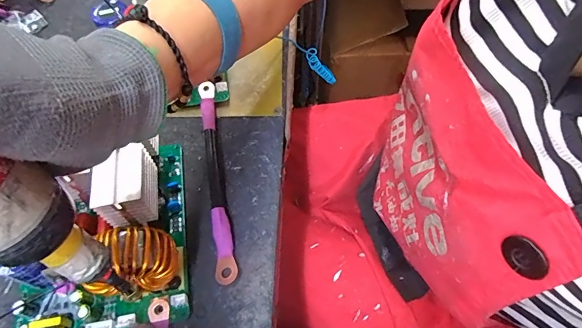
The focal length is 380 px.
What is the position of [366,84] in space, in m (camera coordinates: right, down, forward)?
(0.176, -0.184, 0.891)

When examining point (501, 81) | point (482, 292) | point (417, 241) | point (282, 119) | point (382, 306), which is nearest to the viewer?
point (501, 81)

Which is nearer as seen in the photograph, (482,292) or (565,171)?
(565,171)

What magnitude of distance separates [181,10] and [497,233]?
21.1 centimetres

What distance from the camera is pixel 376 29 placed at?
795 mm

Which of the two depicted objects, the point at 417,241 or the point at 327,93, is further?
the point at 327,93

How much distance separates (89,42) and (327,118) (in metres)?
0.384

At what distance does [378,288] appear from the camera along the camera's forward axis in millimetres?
416

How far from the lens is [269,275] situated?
0.951ft

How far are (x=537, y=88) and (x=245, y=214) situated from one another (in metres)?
0.218

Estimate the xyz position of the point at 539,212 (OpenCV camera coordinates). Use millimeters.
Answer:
(125, 25, 192)

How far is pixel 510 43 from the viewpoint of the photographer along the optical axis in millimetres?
208

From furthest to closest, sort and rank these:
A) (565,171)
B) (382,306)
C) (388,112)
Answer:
(388,112), (382,306), (565,171)

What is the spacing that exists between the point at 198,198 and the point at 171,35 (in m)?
0.163

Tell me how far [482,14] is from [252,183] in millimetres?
209

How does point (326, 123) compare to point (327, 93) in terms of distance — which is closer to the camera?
point (326, 123)

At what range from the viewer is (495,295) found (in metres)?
0.238

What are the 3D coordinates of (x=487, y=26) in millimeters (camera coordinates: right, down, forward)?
(110, -77, 214)

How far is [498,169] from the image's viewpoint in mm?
210

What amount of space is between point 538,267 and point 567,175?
0.049 meters

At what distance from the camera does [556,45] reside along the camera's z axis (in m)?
0.187

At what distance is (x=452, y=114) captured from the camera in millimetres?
236

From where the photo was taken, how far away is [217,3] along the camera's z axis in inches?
8.65
